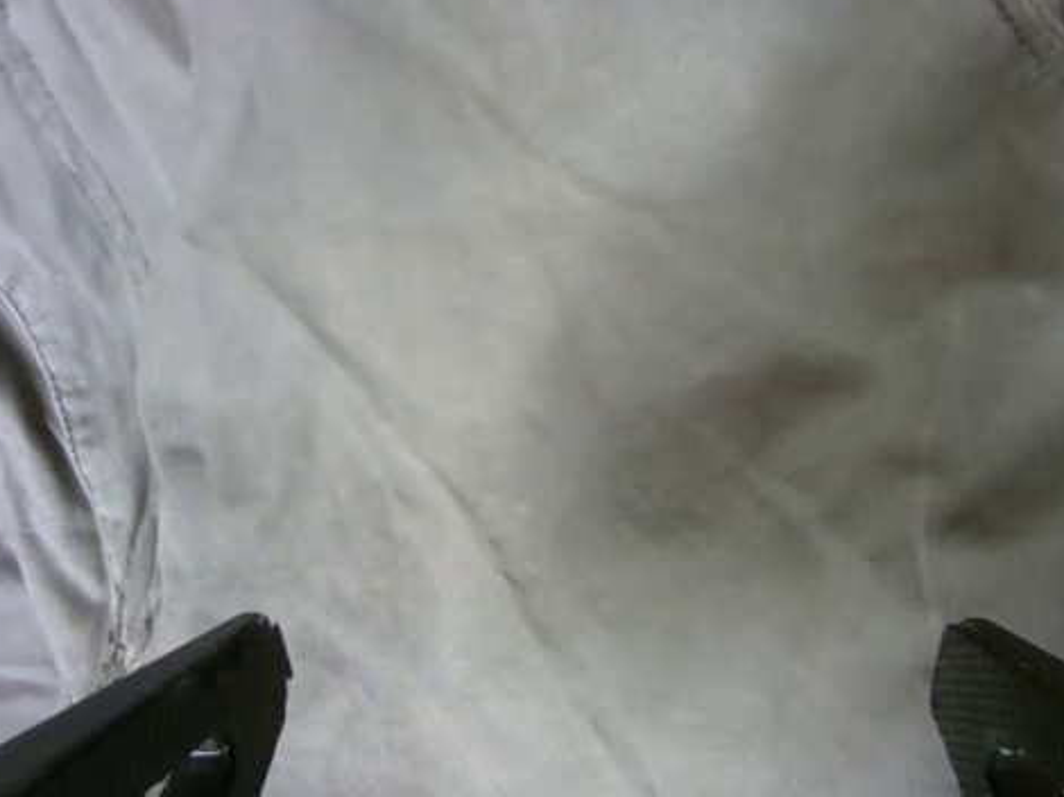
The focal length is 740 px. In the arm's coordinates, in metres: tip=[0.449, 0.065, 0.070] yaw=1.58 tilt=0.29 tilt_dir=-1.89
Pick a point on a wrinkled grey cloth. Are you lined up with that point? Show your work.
Wrinkled grey cloth: pixel (623, 343)
Spot straight below the gripper: (704, 433)
Gap right in the image ≈ -0.019 m
Gap up in the image ≈ 0.019 m
Image right, in the arm's axes = (cos(yaw), sin(yaw)) = (cos(1.58), sin(1.58)) = (-0.009, 1.000)
Image up, in the arm's axes = (-sin(yaw), cos(yaw)) = (-1.000, -0.009)
Move = gap right × image right + gap up × image up = -0.019 × (-0.009, 1.000) + 0.019 × (-1.000, -0.009) = (-0.019, -0.019) m
Goal = tip + move = (0.449, 0.065) + (-0.019, -0.019) = (0.430, 0.046) m
Distance to move = √((-0.019)² + (-0.019)²) = 0.027 m
Lined up (within 0.02 m)? 0.027 ≥ 0.02, so no
